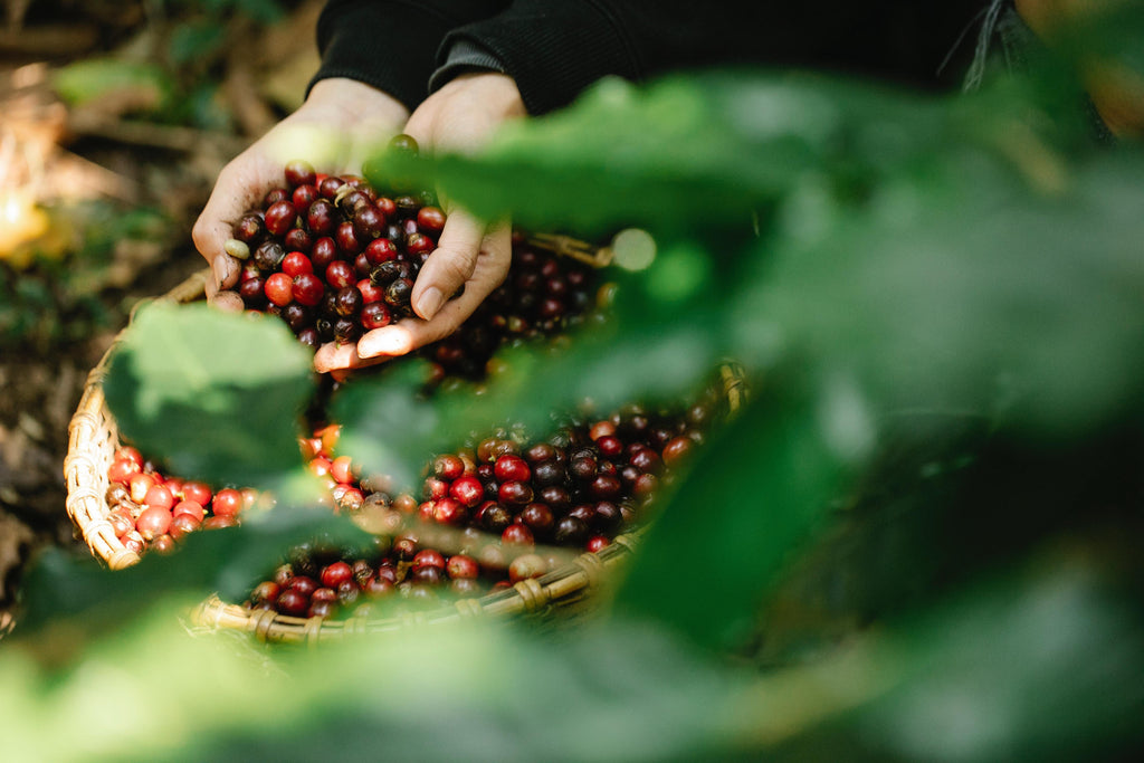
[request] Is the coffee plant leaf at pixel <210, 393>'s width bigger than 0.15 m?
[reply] no
